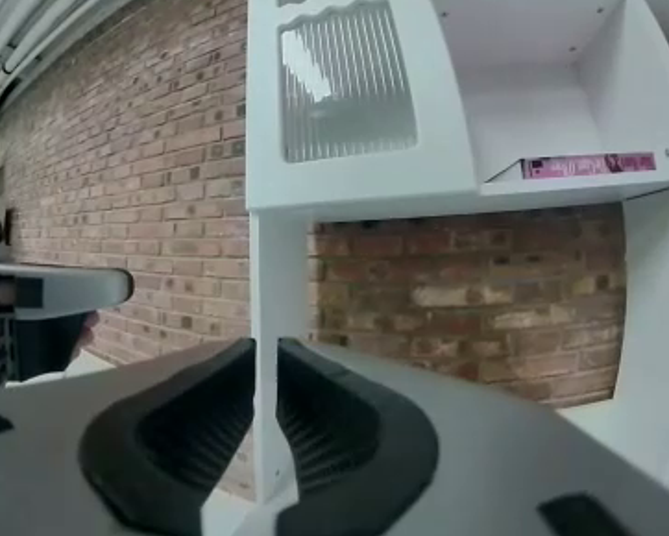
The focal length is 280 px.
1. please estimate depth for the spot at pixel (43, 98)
Approximately 96.6 centimetres.
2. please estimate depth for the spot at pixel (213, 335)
Approximately 77.0 centimetres.
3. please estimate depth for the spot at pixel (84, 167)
Approximately 86.7 centimetres.
